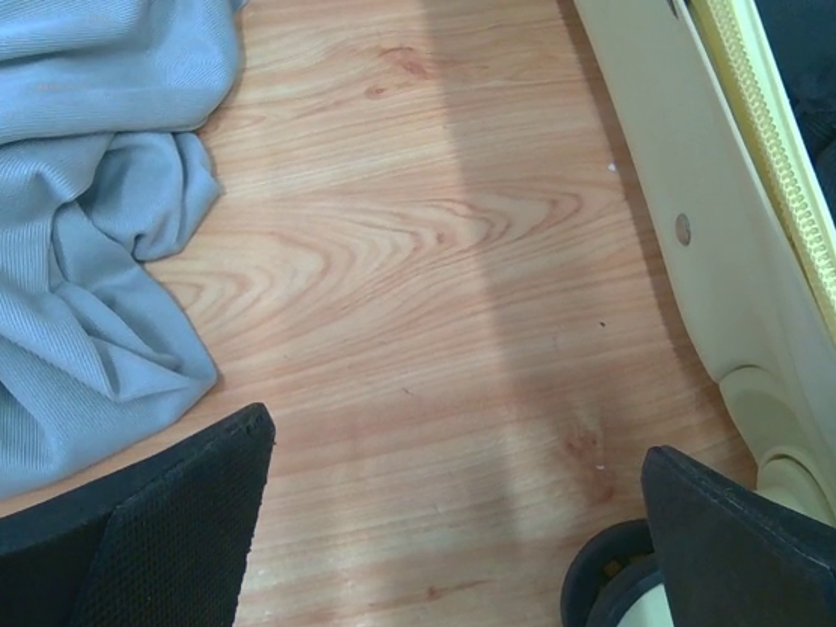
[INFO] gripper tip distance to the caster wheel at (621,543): 0.075 m
